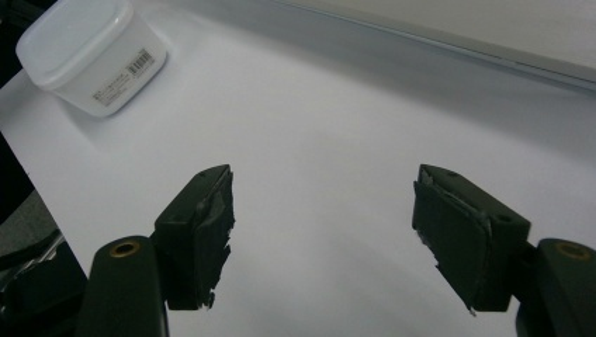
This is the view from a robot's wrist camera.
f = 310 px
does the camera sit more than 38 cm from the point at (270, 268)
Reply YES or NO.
NO
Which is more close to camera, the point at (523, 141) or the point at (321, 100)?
the point at (523, 141)
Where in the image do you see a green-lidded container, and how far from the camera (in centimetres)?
I don't see the green-lidded container anywhere in the frame.
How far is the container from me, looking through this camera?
26.8 cm
